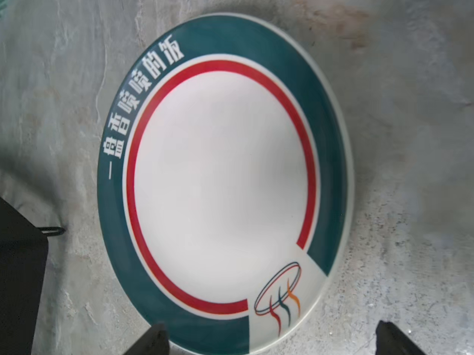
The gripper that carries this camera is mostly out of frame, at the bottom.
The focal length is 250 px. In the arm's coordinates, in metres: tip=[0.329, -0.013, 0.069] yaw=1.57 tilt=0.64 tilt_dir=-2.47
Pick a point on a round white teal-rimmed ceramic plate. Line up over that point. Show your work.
Round white teal-rimmed ceramic plate: at (226, 164)
Where the gripper would land: (304, 295)
Offset right in the picture ≈ -0.065 m
Offset up in the picture ≈ 0.072 m
Picture right, in the arm's axes = (cos(yaw), sin(yaw)) = (cos(1.57), sin(1.57)) = (0.001, 1.000)
Picture up, in the arm's axes = (-sin(yaw), cos(yaw)) = (-1.000, 0.001)
Move = offset right · picture right + offset up · picture up = -0.065 · (0.001, 1.000) + 0.072 · (-1.000, 0.001) = (-0.072, -0.065) m
New position = tip + move = (0.329, -0.013) + (-0.072, -0.065) = (0.257, -0.078) m
Distance to move = √((-0.072)² + (-0.065)²) = 0.097 m
Already lined up (within 0.02 m)? 0.097 ≥ 0.02, so no
